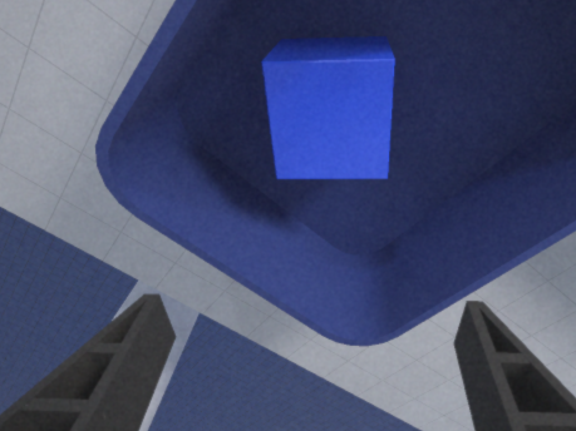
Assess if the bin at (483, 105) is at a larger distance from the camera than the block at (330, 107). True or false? True.
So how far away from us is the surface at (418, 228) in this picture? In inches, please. About 8.5in.
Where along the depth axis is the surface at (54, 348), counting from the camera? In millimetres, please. About 1465mm.
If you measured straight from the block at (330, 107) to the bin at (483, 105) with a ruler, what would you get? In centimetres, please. About 8.7cm.
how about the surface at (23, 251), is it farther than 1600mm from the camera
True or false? False.
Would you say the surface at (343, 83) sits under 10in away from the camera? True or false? True.
